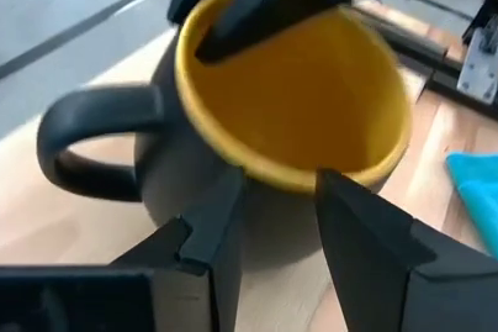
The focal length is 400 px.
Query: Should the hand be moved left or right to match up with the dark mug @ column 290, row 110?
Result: right
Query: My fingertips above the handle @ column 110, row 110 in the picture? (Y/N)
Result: N
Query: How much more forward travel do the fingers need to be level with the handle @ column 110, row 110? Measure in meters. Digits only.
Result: 0.022
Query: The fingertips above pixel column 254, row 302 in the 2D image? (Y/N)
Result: Y
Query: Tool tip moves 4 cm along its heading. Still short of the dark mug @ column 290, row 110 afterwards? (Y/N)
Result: Y
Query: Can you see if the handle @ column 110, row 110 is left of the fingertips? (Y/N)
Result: Y
